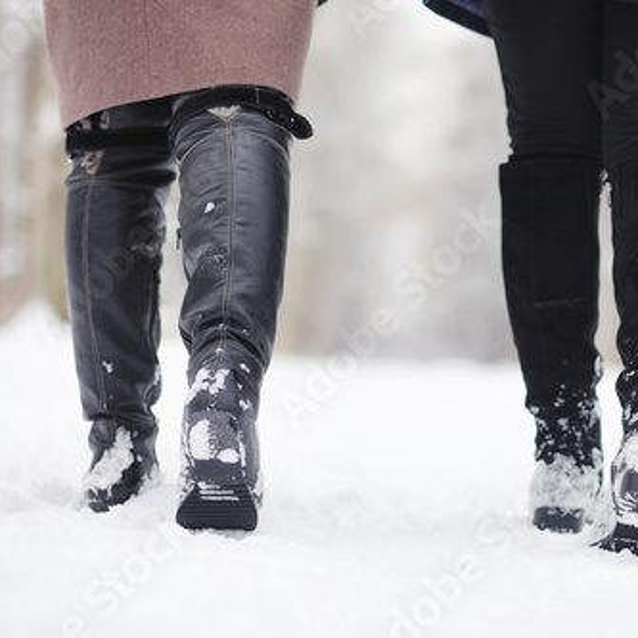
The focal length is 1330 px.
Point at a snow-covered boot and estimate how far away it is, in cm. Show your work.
Pixel: (227, 296)
Opposite edges: (219, 525), (234, 104)
Apparent span = sqrt((234 - 219)^2 + (525 - 104)^2) = 421 px
Real span ≈ 49.0 cm
Distance from the camera = focal length * real span / apparent span = 1330 * 49.0 / 421 = 154.8 cm
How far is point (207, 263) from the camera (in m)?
1.549
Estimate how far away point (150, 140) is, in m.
1.744
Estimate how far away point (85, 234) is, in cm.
173.9
